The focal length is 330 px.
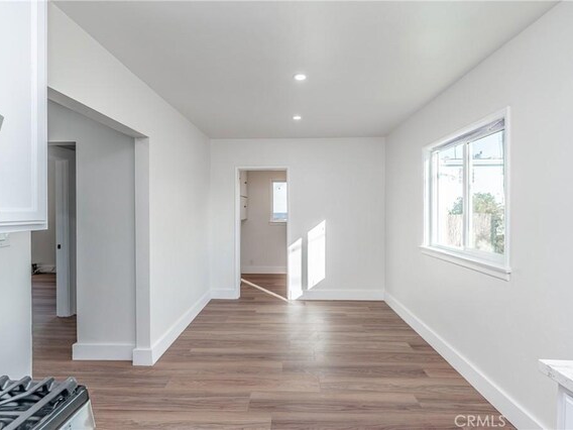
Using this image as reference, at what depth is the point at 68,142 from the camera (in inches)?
124

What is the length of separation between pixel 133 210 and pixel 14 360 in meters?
1.75

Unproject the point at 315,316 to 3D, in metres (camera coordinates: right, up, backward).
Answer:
(0.37, -1.33, -4.35)

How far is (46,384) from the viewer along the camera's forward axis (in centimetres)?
102

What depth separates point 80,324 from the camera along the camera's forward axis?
3099 mm

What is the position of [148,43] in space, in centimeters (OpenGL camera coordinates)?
(-90, 112, -214)

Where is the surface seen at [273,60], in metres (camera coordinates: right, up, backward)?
(-0.09, 1.12, -2.40)

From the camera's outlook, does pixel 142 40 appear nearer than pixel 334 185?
Yes

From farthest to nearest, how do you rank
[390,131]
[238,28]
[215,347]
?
[390,131], [215,347], [238,28]

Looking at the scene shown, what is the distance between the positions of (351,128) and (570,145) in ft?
9.68

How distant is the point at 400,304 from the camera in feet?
14.3

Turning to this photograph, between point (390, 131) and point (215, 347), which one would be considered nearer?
point (215, 347)

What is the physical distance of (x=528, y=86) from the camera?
6.73 ft

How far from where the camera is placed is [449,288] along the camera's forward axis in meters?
3.03

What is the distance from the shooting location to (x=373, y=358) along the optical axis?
10.2ft

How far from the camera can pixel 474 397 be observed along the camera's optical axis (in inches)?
97.3

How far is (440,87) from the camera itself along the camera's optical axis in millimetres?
3004

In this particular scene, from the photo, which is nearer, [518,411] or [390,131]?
[518,411]

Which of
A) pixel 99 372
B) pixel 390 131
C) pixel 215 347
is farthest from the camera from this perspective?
pixel 390 131

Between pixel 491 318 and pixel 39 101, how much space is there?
114 inches

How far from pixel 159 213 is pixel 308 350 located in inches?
78.1

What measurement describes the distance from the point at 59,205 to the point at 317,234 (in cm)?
364

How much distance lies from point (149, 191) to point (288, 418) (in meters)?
2.14
